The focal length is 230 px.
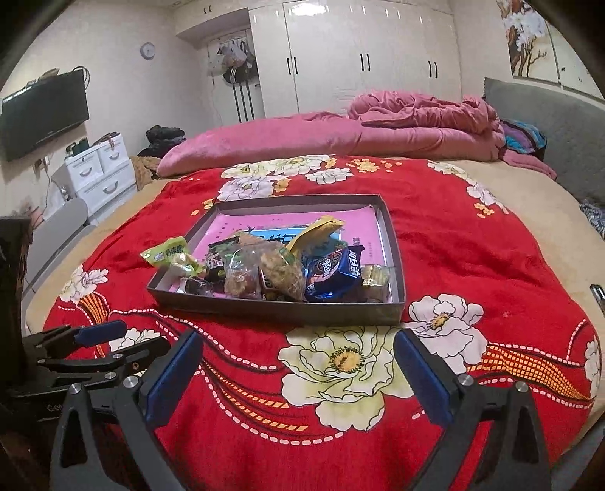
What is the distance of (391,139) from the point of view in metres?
0.622

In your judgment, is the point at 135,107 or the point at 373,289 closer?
the point at 373,289

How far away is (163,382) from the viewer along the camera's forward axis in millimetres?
66

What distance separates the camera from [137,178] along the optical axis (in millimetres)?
1336

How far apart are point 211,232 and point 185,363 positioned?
1.078 ft

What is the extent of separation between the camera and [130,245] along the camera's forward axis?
391 mm

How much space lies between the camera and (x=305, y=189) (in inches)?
17.54

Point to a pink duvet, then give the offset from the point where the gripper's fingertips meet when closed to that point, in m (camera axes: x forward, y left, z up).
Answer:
(340, 138), offset (0.514, -0.127, 0.432)

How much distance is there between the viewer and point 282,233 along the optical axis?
1.151 feet

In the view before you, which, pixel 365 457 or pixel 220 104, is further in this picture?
pixel 220 104

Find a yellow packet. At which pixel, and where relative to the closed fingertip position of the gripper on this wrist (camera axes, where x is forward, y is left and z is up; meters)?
(318,232), offset (0.161, -0.022, 0.076)

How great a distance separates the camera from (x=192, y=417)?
15.2 centimetres

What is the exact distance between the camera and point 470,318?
7.17 inches

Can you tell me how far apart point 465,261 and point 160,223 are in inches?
22.39

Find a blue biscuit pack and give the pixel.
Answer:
[335,274]

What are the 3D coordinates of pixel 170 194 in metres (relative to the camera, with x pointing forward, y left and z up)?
(0.557, 0.362, 0.197)

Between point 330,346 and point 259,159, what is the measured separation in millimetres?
630

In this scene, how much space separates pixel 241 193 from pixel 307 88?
2367mm

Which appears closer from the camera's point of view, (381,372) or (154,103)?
(381,372)

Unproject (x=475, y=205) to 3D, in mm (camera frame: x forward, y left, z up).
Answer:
(339, -336, 113)

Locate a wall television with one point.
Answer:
(44, 113)
